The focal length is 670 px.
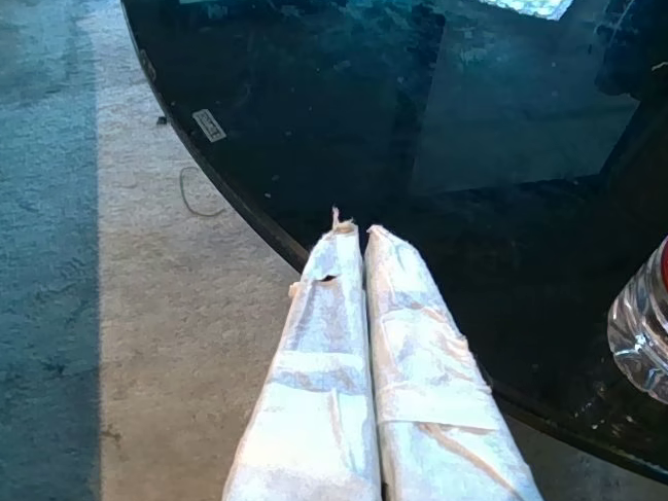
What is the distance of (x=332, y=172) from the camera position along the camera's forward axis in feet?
1.187

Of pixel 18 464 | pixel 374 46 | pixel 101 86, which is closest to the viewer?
pixel 374 46

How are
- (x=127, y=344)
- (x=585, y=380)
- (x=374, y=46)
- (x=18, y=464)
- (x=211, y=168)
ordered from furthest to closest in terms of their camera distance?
1. (x=127, y=344)
2. (x=18, y=464)
3. (x=374, y=46)
4. (x=211, y=168)
5. (x=585, y=380)

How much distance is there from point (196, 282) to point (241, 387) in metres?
0.151

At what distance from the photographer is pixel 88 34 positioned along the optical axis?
1.056 meters

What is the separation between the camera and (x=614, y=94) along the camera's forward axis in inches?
15.93

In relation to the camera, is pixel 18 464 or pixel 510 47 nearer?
pixel 510 47

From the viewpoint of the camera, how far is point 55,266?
0.817 meters

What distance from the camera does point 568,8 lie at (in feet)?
1.460

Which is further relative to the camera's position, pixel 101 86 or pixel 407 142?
pixel 101 86

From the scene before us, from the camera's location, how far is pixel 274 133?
0.377 metres

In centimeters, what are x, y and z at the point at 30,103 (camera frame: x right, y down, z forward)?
(-44.9, -21.6, 96.9)

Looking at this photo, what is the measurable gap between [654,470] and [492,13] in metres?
0.292

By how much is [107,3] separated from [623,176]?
976 millimetres

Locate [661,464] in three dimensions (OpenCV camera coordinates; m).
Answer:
(0.138, 0.091, 0.284)

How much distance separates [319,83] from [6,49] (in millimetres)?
836

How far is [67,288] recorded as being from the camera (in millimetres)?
801

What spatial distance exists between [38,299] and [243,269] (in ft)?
0.827

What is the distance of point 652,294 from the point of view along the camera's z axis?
269mm

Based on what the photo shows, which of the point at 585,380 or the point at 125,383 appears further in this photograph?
the point at 125,383

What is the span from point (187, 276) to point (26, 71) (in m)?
0.458

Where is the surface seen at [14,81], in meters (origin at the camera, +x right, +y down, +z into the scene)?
(-0.483, -0.254, 0.991)

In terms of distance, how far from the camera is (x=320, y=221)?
34.3 centimetres
